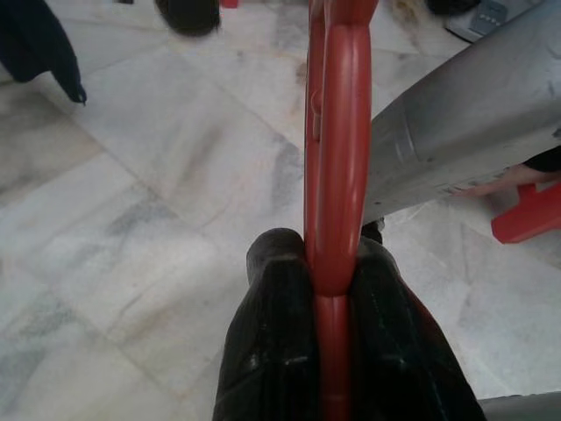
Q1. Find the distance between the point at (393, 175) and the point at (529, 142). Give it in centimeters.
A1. 9.3 centimetres

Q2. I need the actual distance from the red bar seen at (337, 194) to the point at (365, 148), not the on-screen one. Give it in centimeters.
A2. 1.0 centimetres

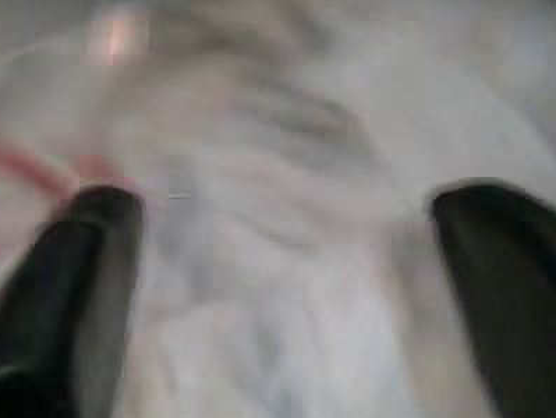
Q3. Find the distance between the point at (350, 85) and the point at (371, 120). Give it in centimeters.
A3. 6.5 centimetres

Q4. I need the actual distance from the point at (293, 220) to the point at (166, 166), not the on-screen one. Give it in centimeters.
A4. 19.9 centimetres

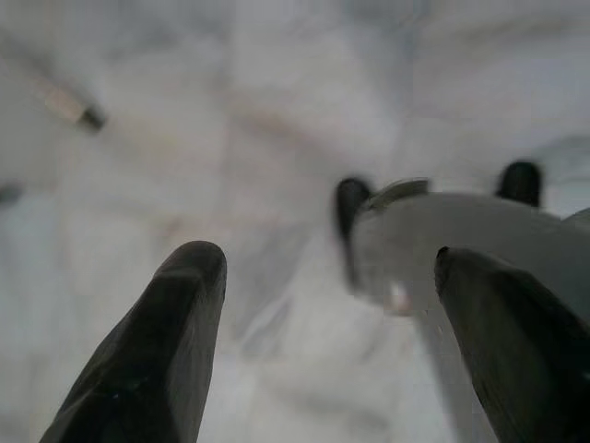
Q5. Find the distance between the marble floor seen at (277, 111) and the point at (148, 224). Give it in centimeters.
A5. 26.4 centimetres

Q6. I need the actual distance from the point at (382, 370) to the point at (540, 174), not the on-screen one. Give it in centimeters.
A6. 39.1 centimetres

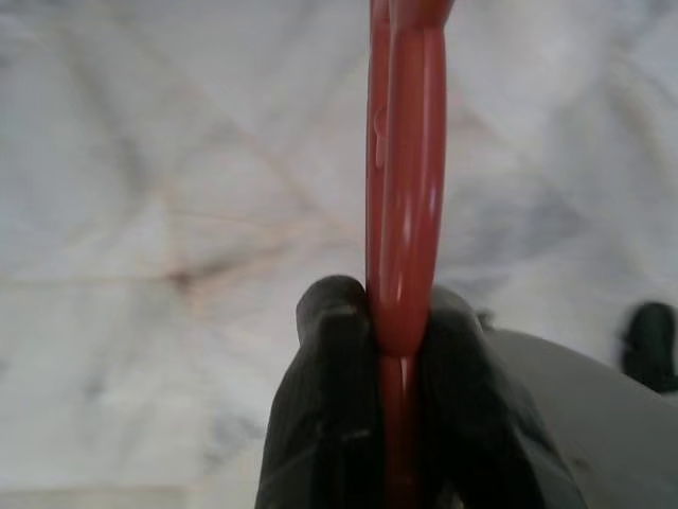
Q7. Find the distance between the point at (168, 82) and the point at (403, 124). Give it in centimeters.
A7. 83.5 centimetres

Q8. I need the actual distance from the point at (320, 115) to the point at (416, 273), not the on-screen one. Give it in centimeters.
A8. 62.2 centimetres

